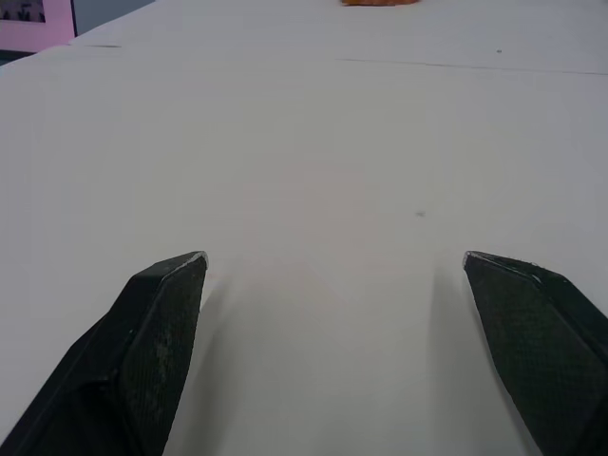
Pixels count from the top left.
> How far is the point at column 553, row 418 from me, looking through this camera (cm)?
~7 cm
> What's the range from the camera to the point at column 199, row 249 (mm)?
~127 mm
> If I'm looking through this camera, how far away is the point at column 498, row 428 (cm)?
~8 cm
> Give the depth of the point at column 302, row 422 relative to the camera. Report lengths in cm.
~8 cm
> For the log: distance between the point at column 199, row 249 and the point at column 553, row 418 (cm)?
~10 cm
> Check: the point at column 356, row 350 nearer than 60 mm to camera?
no
